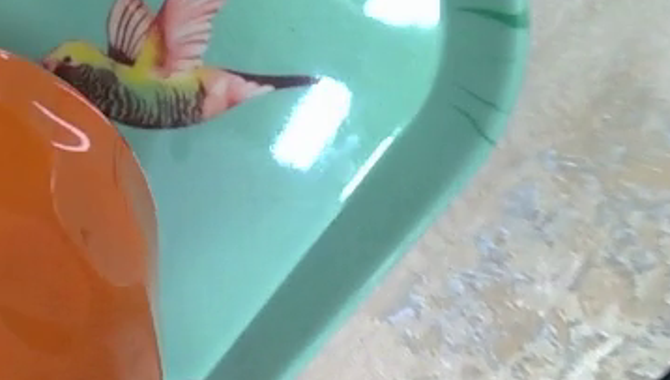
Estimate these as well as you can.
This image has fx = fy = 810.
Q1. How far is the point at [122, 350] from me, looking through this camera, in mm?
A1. 106 mm

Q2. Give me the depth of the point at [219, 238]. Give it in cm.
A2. 19.4 cm

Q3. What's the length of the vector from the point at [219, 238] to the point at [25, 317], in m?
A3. 0.101 m

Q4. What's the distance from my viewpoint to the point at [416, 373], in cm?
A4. 23.0 cm

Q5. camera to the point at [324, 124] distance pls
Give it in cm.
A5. 18.3 cm

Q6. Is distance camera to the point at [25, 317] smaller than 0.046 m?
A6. no

